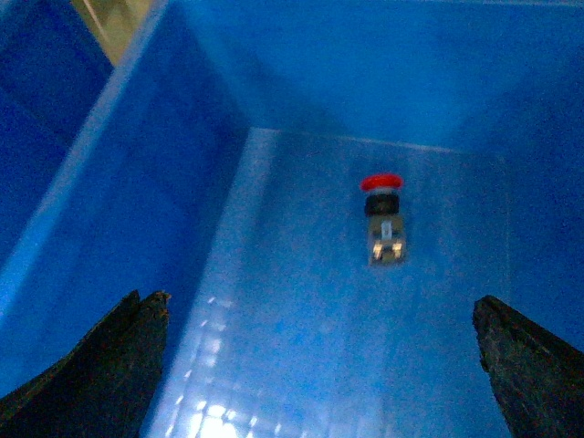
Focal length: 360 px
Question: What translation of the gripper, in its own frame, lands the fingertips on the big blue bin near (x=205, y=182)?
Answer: Left 9.9 cm; down 8.3 cm; forward 27.2 cm

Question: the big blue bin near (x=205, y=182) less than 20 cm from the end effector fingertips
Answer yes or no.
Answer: No

